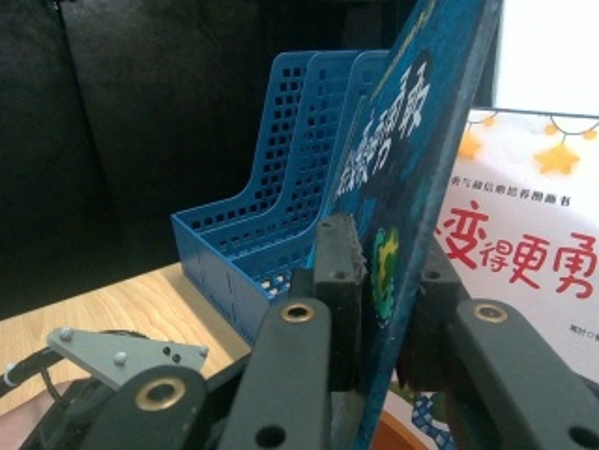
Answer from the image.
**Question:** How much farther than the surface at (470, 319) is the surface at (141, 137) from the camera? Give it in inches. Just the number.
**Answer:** 44.5

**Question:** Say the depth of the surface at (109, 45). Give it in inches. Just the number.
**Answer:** 43.5

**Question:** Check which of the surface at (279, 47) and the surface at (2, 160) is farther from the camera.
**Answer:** surface at (279, 47)

